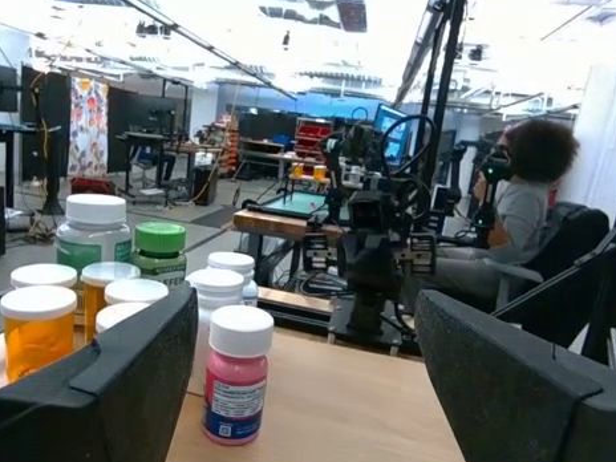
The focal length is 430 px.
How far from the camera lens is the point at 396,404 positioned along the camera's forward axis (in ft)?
1.086

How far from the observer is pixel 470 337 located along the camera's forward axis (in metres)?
0.085

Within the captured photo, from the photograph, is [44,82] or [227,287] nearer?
[227,287]

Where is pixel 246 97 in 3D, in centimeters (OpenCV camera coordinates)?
(-68.9, -147.2, 471.4)

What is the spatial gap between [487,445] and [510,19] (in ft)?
15.622

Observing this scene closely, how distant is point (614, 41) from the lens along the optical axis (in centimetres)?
383.7

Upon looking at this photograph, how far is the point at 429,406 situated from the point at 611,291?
485 millimetres

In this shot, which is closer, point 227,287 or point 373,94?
point 227,287

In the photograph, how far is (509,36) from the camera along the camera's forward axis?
160.74 inches

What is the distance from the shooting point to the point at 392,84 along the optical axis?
4.527 m

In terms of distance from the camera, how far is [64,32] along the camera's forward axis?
4344 millimetres

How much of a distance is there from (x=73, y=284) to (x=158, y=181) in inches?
179.38

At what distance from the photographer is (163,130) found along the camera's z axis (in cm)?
454.6

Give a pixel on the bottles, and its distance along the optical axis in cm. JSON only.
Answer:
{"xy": [236, 379], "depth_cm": 25.0}

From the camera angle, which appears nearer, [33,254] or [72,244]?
[72,244]

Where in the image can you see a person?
(526, 194)

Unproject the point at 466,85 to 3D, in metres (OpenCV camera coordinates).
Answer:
(1.527, -1.409, 4.284)

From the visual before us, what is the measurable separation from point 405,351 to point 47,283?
55.4cm

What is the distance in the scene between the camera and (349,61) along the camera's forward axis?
4.477 m
